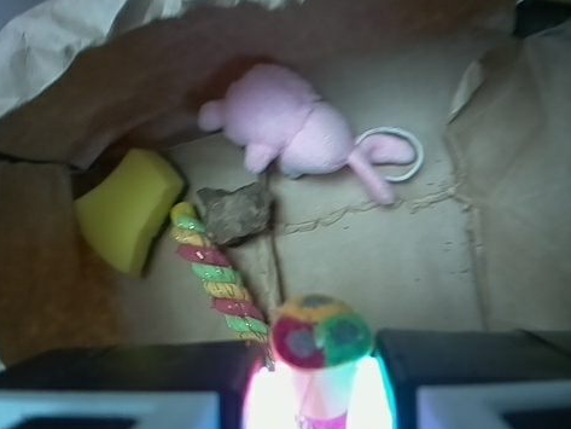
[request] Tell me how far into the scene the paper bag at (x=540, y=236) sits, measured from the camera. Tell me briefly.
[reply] Its depth is about 19.2 centimetres.
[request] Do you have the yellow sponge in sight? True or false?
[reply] True
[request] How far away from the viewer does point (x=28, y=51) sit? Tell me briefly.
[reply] The camera is 11.1 centimetres from point (x=28, y=51).
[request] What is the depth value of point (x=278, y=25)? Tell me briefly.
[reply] That's 18.3 centimetres.
